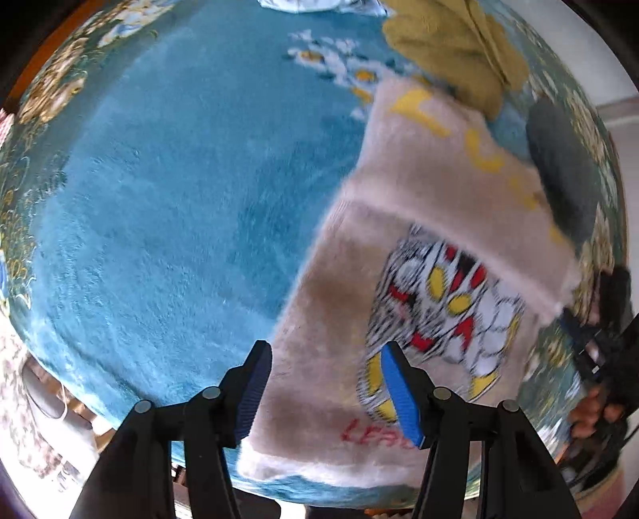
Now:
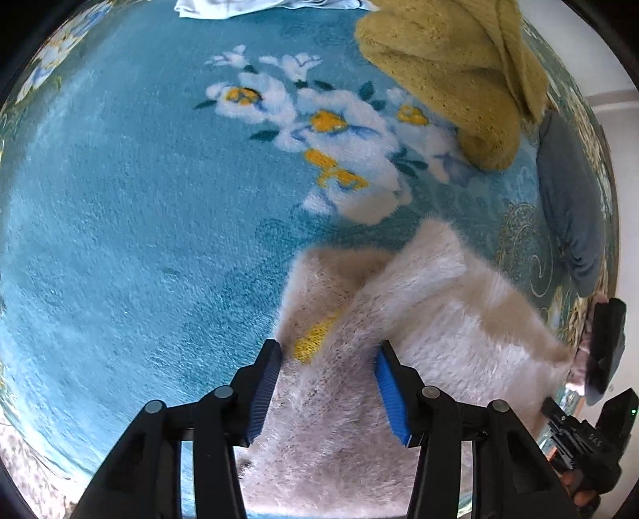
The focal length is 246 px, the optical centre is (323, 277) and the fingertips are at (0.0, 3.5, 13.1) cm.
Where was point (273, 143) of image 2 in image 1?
[331, 82]
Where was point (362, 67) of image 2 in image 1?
[387, 50]
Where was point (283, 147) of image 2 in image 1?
[338, 84]
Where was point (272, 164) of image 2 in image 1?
[331, 91]
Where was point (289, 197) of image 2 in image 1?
[342, 109]
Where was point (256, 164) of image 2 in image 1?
[321, 90]
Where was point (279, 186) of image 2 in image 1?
[336, 102]
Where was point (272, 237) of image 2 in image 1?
[330, 127]
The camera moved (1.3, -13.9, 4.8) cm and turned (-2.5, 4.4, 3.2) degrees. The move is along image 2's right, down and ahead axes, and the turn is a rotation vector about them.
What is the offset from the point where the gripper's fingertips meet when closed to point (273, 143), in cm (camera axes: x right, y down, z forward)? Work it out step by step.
In image 1: (331, 82)
Lens distortion: too large to triangulate
Depth ≈ 13.6 cm
Right of the camera ≈ -3.2 cm
Down from the camera ≈ -8.4 cm
From the fingertips = (right, down, depth) − fingertips = (-3.2, -8.4, 13.6) − (0.0, 3.5, 13.1) = (-3.2, -11.9, 0.5) cm
Between the fingers? no
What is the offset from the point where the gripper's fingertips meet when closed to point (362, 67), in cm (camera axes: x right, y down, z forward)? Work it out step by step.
In image 1: (387, 50)
Lens distortion: too large to triangulate
Depth ≈ 14.1 cm
Right of the camera ≈ 3.1 cm
Down from the camera ≈ -16.8 cm
From the fingertips = (right, down, depth) − fingertips = (3.1, -16.8, 14.1) − (0.0, 3.5, 13.1) = (3.1, -20.3, 1.0) cm
Between the fingers? no
